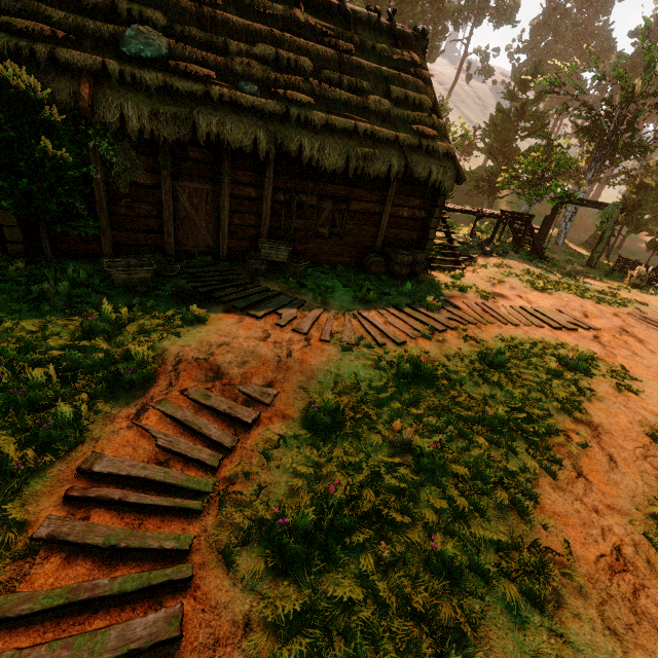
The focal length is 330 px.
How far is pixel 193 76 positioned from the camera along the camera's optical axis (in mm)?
7820

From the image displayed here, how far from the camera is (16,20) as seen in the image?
6418mm

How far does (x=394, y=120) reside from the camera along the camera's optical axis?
34.3ft

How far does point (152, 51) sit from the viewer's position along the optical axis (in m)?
7.36

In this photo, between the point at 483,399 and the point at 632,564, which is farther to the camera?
the point at 483,399

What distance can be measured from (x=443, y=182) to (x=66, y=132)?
10.00 metres

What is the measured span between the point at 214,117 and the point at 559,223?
139ft

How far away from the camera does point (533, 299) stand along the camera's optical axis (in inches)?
451

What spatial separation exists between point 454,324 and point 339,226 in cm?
496

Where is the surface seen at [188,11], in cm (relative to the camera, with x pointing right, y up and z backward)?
(-354, 800, -830)

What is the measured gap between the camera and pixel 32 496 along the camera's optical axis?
3525mm

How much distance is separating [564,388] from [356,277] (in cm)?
578

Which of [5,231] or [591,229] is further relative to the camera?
[591,229]

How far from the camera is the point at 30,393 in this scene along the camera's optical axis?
14.0ft

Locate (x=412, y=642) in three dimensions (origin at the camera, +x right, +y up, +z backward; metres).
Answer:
(0.76, -2.82, -2.97)

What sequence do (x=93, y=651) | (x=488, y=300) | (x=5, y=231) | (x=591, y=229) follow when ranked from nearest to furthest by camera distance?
(x=93, y=651), (x=5, y=231), (x=488, y=300), (x=591, y=229)

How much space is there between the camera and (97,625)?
9.00 ft

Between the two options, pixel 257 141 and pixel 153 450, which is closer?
pixel 153 450

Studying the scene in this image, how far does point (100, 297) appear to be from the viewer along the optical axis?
21.2 ft

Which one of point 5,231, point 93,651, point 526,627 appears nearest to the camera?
point 93,651

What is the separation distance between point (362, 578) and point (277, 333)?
4.16 meters

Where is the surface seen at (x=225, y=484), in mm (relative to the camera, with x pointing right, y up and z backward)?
(-1264, -1905, -4023)

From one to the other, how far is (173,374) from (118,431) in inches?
44.1
